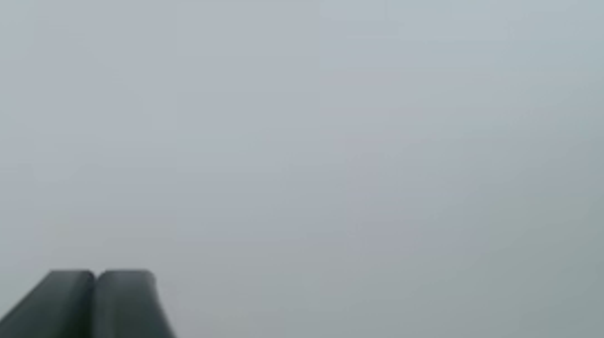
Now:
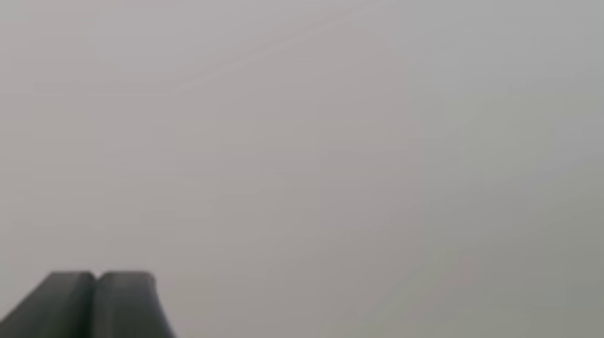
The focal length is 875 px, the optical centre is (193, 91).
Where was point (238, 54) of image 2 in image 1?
out of view
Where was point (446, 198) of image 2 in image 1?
[300, 60]
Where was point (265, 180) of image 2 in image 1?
[170, 47]
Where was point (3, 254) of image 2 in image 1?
out of view
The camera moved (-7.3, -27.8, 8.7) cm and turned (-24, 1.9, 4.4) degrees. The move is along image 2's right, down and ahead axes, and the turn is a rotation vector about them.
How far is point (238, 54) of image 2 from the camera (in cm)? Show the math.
Match in image 1: out of view, so can't triangulate
Depth ≈ 38.7 cm
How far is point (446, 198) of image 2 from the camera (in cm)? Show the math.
Match in image 1: (300, 60)
Lens distortion: small
With the camera's turn undone = (300, 60) rotated by (24, -1.9, -4.4) degrees = (262, -343)
Parallax in y = -343 - 198 = -541 px
Pixels from centre = -343 - 91 = -434 px
Depth = (focal length * move down - pixels from centre * move ahead) / parallax = (875 * (-27.8) - (-434) * 8.7) / (-541) = (-24325 - (-3775.8)) / (-541) = -20549.2 / (-541) = 38.0 cm
